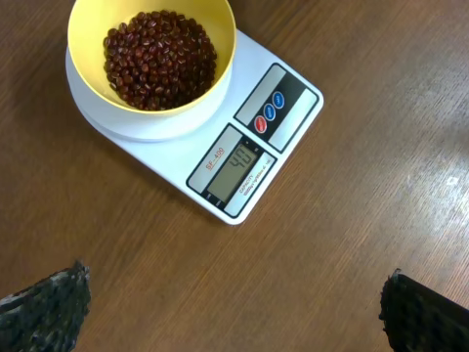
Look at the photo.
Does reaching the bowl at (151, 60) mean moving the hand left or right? Left.
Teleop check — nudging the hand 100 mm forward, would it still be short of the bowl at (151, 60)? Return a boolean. True
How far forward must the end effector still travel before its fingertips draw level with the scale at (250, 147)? About 20.0 cm.
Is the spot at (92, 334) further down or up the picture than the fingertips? Down.
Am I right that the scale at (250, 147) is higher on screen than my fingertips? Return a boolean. True.
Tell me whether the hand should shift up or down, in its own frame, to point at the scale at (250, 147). Down.
